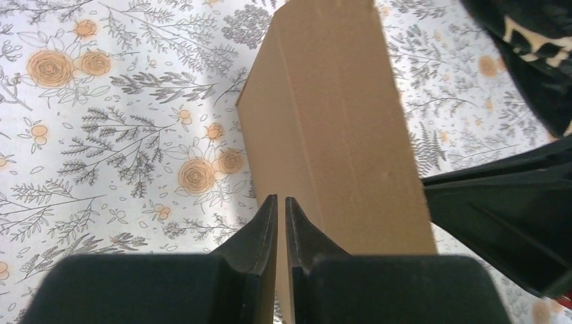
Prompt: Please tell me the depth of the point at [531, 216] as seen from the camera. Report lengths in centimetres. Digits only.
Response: 14.8

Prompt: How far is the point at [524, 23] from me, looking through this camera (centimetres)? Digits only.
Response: 45.2

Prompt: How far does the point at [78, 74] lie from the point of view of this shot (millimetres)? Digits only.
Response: 301

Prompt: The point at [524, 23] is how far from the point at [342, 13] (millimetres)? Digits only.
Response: 498

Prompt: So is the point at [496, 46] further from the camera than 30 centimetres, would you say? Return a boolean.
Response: True

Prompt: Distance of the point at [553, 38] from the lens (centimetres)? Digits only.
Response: 44.8

